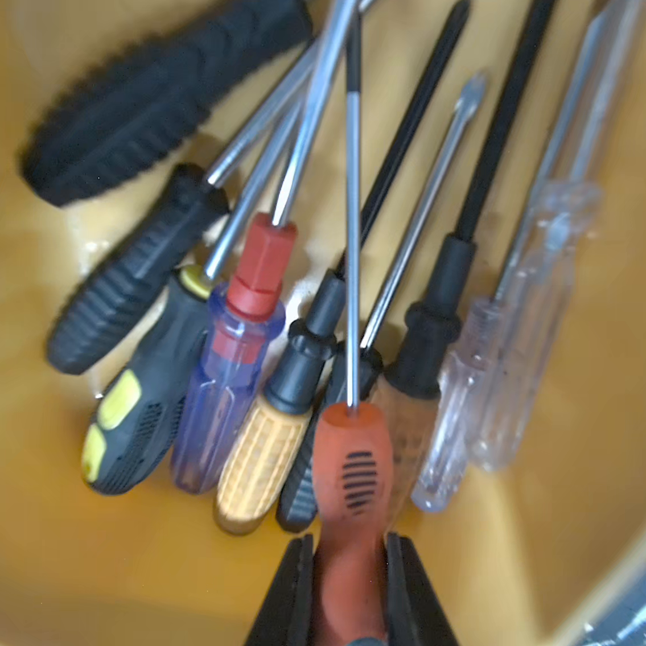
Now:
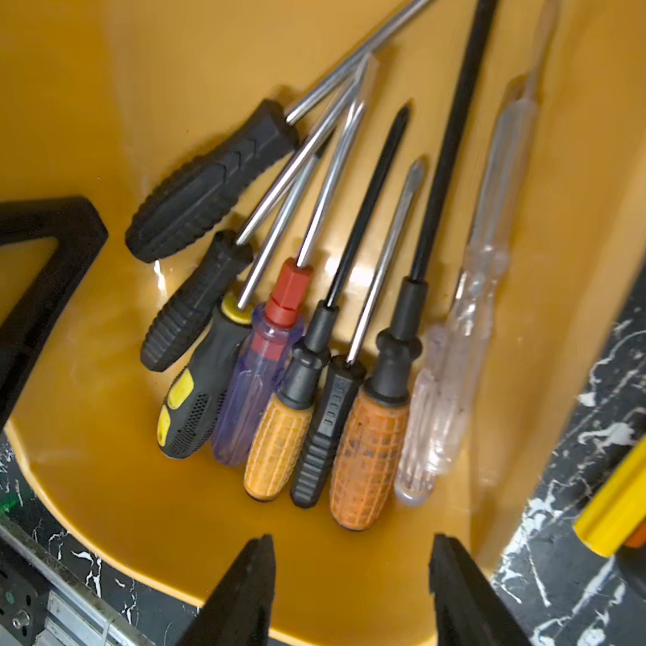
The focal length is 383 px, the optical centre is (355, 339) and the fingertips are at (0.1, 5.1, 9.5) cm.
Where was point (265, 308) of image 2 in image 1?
[227, 291]
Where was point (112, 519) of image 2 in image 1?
[16, 606]
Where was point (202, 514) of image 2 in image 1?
[156, 560]
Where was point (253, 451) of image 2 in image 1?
[232, 474]
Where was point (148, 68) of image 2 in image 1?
out of view
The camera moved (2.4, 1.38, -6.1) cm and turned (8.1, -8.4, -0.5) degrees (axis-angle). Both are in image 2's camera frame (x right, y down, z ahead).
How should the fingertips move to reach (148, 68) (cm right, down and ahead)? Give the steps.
Match in image 1: out of view, so can't triangulate
Depth ≈ 15.4 cm
Right of the camera ≈ -8.3 cm
Down from the camera ≈ -10.2 cm
Offset = (right, down, depth) − fingertips = (-8.3, -10.2, 15.4) − (0.1, 5.1, 9.5) = (-8.4, -15.3, 5.9) cm
Between the fingers? no
